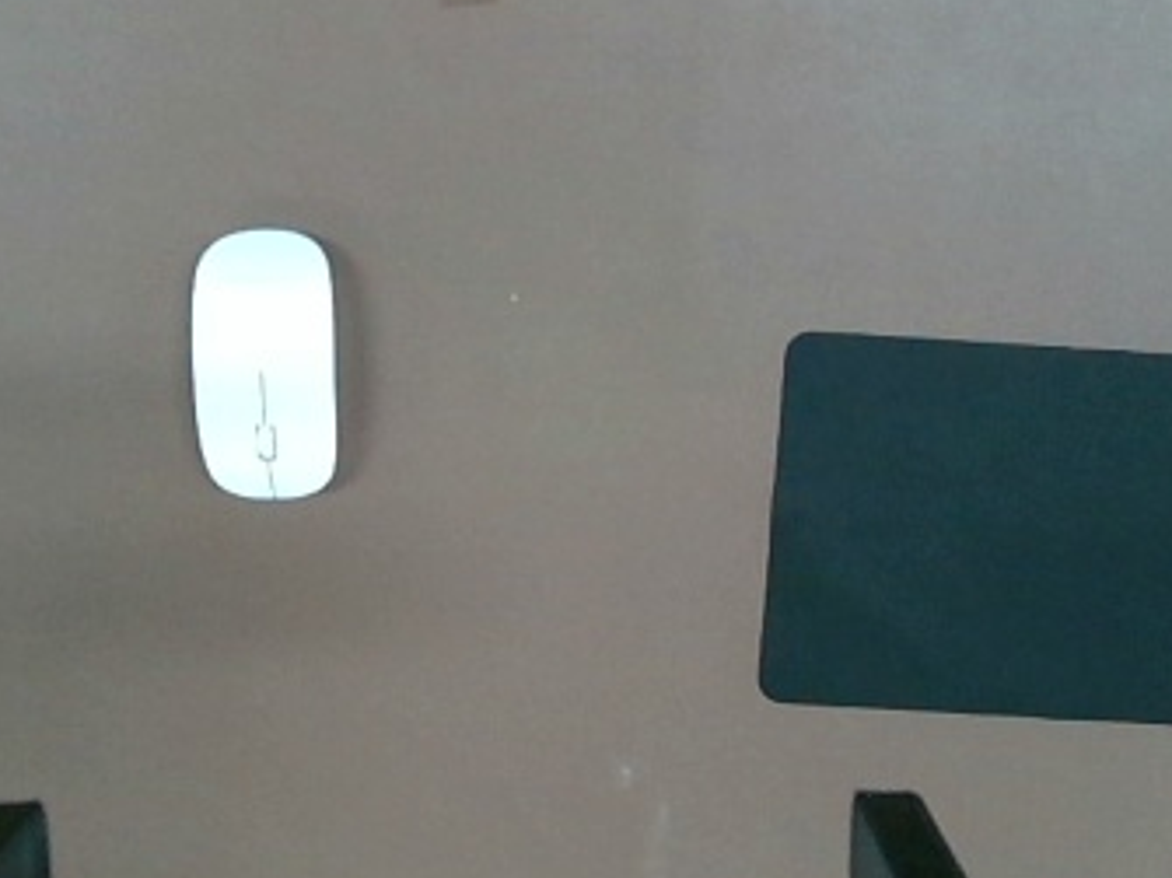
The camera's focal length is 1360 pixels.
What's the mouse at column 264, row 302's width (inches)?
2.3 in
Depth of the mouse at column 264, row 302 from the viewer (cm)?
55.4 cm
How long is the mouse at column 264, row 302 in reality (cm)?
11.3 cm
